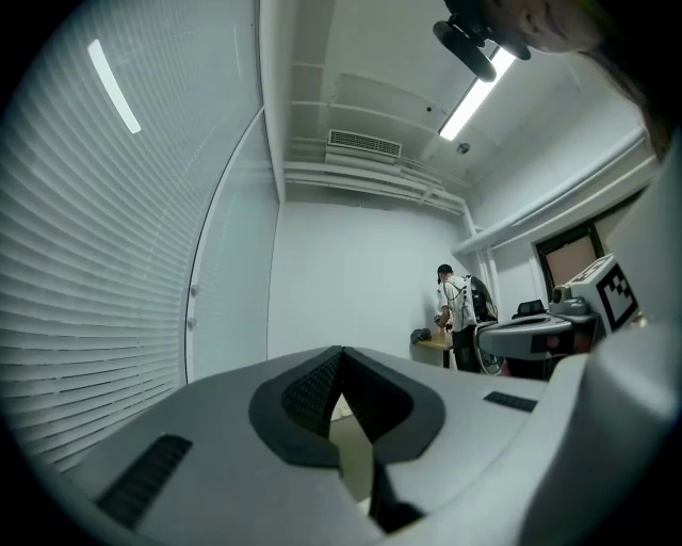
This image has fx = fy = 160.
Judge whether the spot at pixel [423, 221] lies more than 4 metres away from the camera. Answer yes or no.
no
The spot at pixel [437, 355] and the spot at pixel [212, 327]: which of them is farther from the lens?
the spot at pixel [437, 355]
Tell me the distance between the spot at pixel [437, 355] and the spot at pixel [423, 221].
2.2 metres
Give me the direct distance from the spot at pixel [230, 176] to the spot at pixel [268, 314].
1.2 metres
